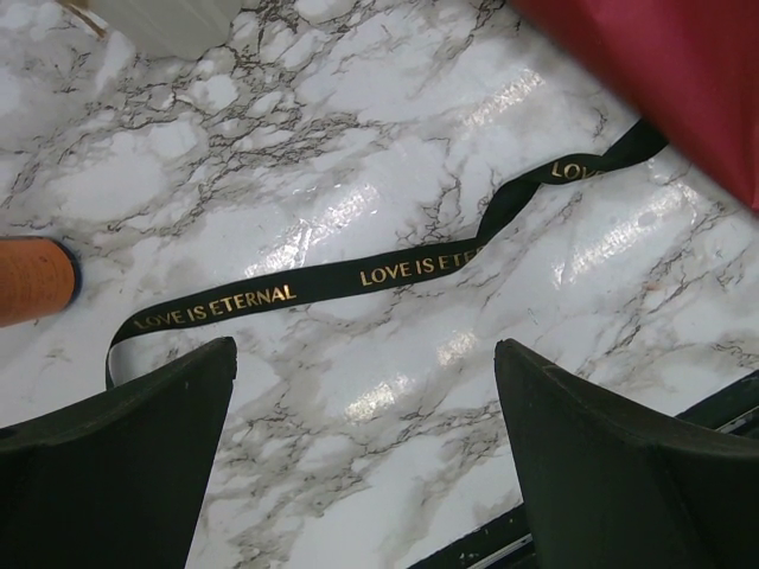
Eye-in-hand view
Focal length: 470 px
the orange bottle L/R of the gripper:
Left
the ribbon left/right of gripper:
Left
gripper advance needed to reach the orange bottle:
4.0 inches
